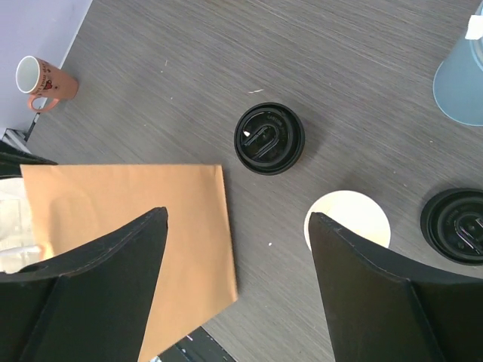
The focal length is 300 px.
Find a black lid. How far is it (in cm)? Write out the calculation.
Position in the image: (269, 131)
Edges: (244, 114), (293, 163)
Apparent size = √((293 − 244)² + (163 − 114)²) = 69 px
Real size ≈ 8.5 cm
Depth = focal length × real size / apparent size = 300 × 8.5 / 69 = 37.0 cm
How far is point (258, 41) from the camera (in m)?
0.47
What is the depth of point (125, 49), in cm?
56.7
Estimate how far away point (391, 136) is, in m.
0.40
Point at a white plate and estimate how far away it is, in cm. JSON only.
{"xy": [352, 209], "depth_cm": 31.4}
